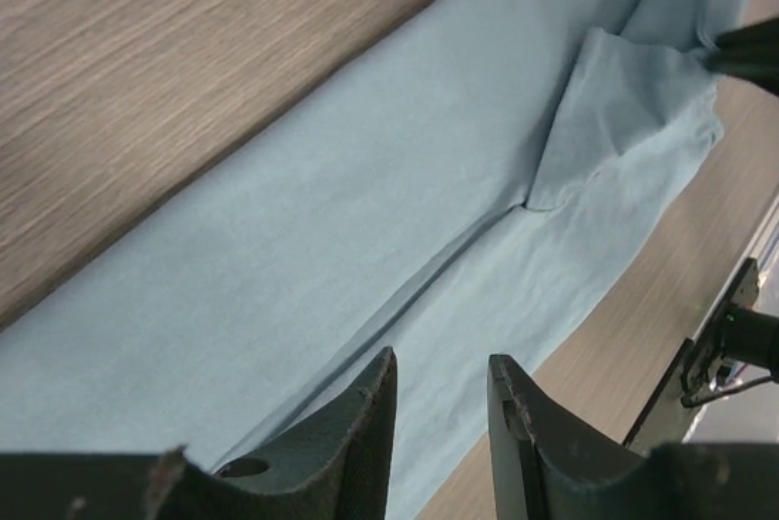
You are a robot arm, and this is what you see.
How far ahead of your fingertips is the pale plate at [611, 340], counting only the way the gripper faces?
The camera can't see the pale plate from here.

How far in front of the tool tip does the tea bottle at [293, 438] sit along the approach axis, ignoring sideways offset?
I can't spot any tea bottle.

